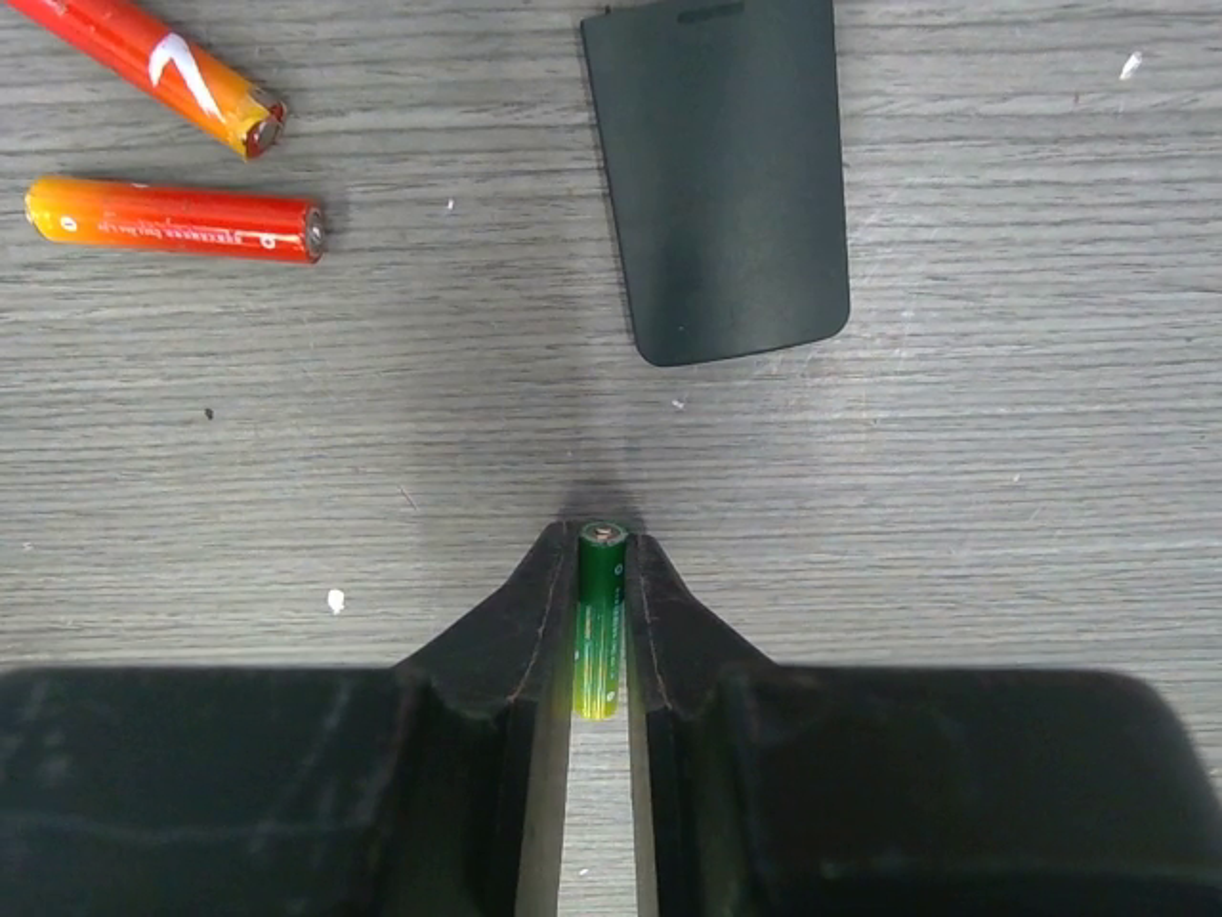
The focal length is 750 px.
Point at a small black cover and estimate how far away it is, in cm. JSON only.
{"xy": [715, 90], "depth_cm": 11.5}
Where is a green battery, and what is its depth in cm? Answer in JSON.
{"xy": [604, 539], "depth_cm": 13.4}
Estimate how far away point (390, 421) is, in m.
0.140
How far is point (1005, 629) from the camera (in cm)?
16.2
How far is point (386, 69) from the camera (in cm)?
11.7
